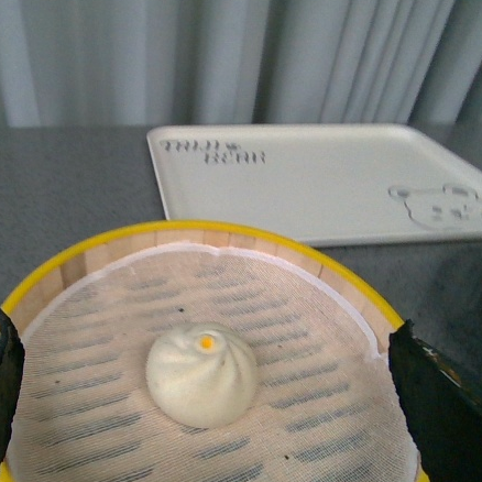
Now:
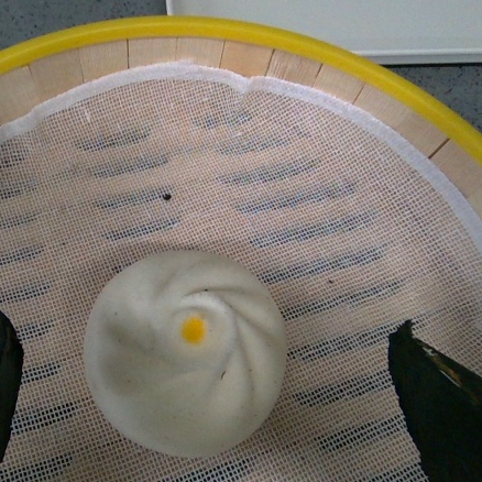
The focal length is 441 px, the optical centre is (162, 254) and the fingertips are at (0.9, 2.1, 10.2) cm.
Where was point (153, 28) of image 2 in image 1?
[169, 225]
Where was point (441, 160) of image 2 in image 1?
[324, 277]
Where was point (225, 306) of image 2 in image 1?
[220, 333]
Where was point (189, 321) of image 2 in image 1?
[204, 339]
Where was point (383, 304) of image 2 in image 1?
[312, 356]
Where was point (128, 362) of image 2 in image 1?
[174, 362]
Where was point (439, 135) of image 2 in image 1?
[318, 265]
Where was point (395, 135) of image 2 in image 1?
[299, 269]
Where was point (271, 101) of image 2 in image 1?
[233, 260]
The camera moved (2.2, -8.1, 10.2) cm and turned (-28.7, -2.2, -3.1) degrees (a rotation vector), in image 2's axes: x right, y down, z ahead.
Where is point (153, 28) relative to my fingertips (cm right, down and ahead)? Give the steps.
Match in image 1: (169, 225)
Lens distortion: too large to triangulate
Depth by eye ≈ 14.6 cm
Right of the camera = (x - centre x) * depth / focal length = (153 - 162) * 14.6 / 441 = -0.3 cm
Down from the camera = (y - centre y) * depth / focal length = (28 - 254) * 14.6 / 441 = -7.5 cm
Offset = (right, down, depth) - fingertips = (-0.3, -7.5, 14.6) - (0.9, 2.1, 10.2) = (-1.2, -9.6, 4.4) cm
Would the fingertips close on that exact spot? no
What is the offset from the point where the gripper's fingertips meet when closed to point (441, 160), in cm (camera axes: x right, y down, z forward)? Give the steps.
Match in image 1: (324, 277)
Lens distortion: small
With the camera's turn undone = (324, 277) rotated by (28.7, 2.2, 3.1) degrees = (367, 51)
Parallax in y = 51 - 160 = -109 px
Pixels from centre = 51 - 254 = -203 px
Depth = (focal length * move down - pixels from centre * move ahead) / parallax = (441 * (-8.1) - (-203) * 10.2) / (-109) = (-3572.1 - (-2070.6)) / (-109) = -1501.5 / (-109) = 13.8 cm
Right of the camera ≈ 8.9 cm
Down from the camera ≈ -3.0 cm
Offset = (right, down, depth) - fingertips = (8.9, -3.0, 13.8) - (0.9, 2.1, 10.2) = (8.0, -5.1, 3.6) cm
Would the fingertips close on that exact spot? no
